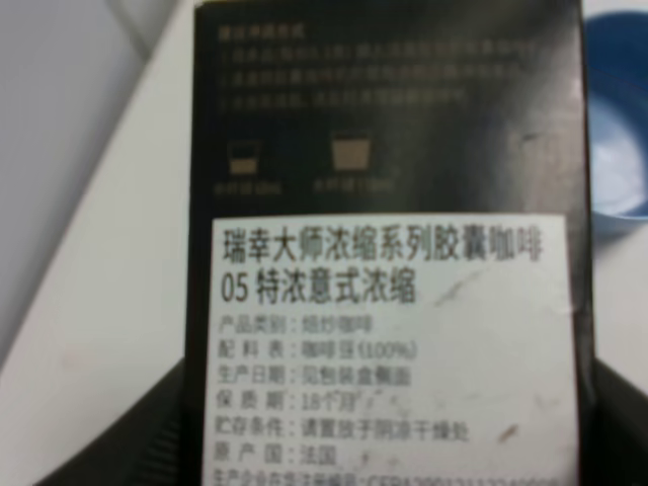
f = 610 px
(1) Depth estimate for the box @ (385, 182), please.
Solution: Around 8.2 cm.
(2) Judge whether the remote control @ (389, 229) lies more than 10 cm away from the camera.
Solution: I'd need a view that shows the remote control, and this one doesn't.
